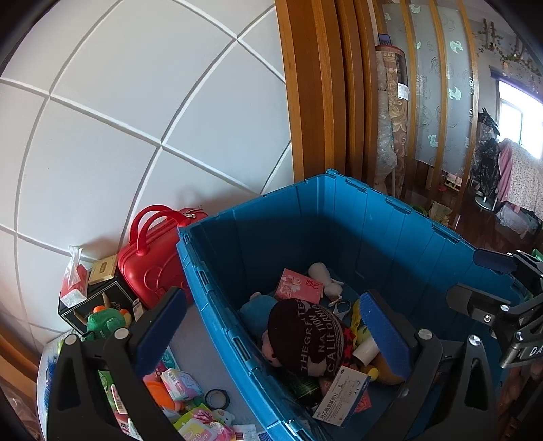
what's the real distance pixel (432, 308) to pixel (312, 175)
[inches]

Roughly 24.0 in in a straight line.

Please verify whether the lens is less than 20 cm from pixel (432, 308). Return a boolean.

false

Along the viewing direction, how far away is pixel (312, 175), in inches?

Roughly 30.2 in from the viewpoint.

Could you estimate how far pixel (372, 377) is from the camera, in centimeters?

It's about 31.0 cm away.

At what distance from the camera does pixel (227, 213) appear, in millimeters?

Depth: 428 mm.

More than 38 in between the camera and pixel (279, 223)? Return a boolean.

false

